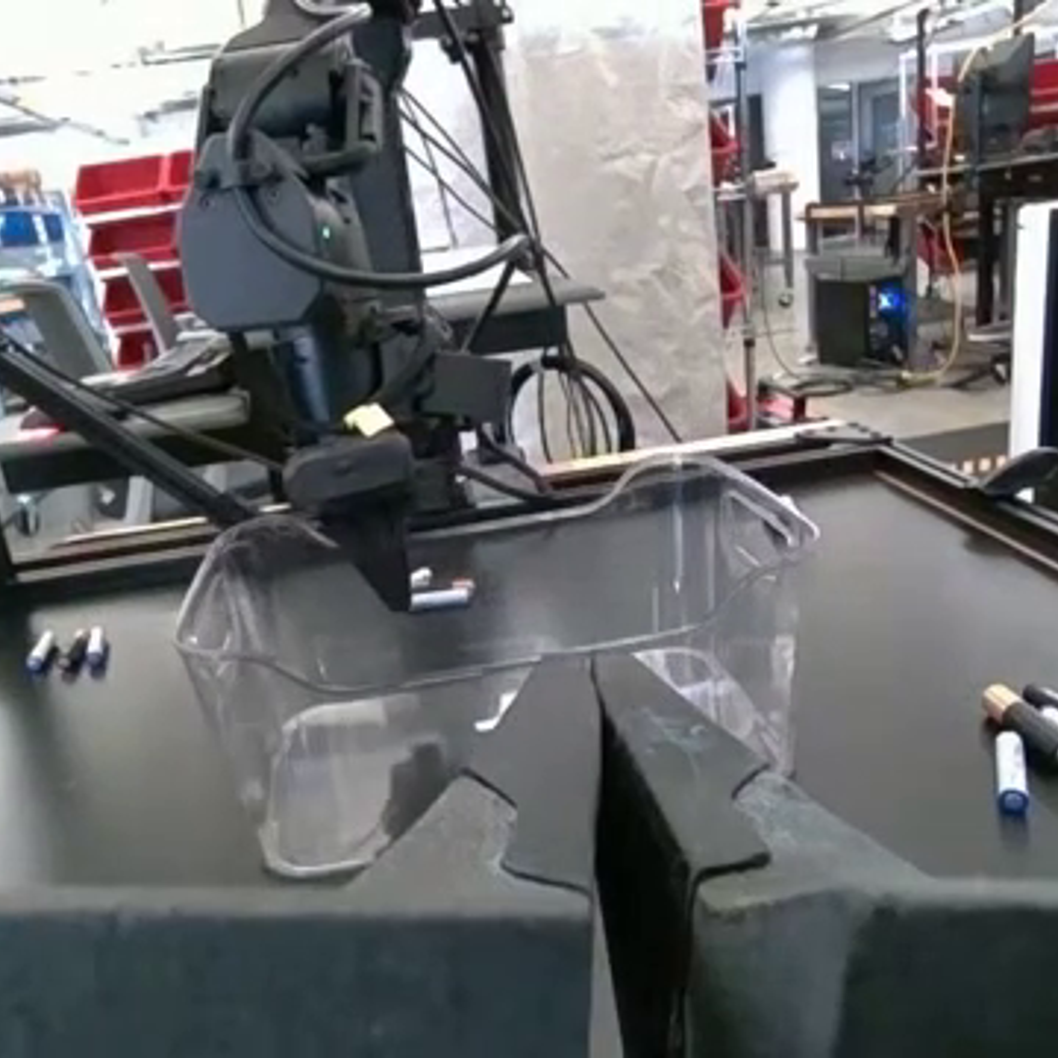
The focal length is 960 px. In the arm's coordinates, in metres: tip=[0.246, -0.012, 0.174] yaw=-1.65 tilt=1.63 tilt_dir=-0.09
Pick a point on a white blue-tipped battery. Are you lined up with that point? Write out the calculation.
White blue-tipped battery: pixel (1009, 747)
Spot straight below the gripper: below the image
Gap right in the image ≈ 0.181 m
Gap up in the image ≈ 0.240 m
Image right, in the arm's axes = (cos(yaw), sin(yaw)) = (cos(-1.65), sin(-1.65)) = (-0.079, -0.997)
Image up, in the arm's axes = (-sin(yaw), cos(yaw)) = (0.997, -0.079)
Move = gap right × image right + gap up × image up = 0.181 × (-0.079, -0.997) + 0.240 × (0.997, -0.079) = (0.225, -0.199) m
Goal = tip + move = (0.246, -0.012) + (0.225, -0.199) = (0.471, -0.211) m
Length of the move = √(0.225² + (-0.199)²) = 0.300 m
Lined up (within 0.02 m)? 0.300 ≥ 0.02, so no
